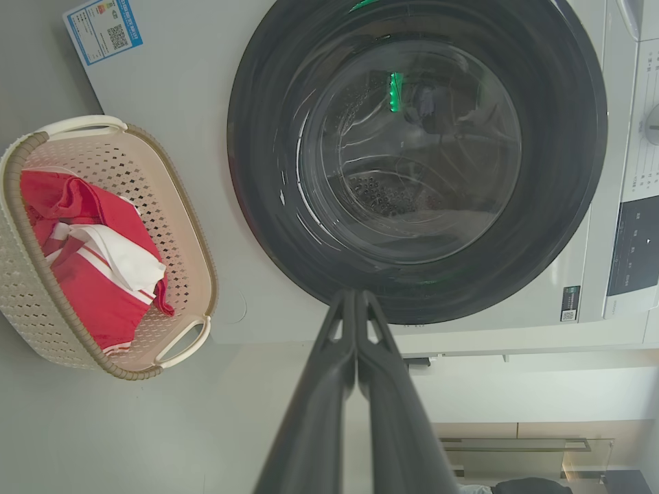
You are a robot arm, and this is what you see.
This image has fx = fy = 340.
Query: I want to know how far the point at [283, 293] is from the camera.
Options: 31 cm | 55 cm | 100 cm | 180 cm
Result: 55 cm
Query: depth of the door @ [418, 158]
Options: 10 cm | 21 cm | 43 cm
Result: 43 cm
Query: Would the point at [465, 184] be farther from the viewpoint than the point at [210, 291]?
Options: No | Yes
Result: No
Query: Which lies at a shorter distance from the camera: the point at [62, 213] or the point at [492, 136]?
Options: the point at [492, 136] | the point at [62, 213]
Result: the point at [62, 213]
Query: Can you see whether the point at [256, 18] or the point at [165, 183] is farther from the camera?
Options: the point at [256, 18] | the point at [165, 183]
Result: the point at [165, 183]
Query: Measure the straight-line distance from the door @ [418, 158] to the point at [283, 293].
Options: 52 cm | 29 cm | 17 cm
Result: 29 cm
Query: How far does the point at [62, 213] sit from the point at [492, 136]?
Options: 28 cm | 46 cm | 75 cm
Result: 46 cm
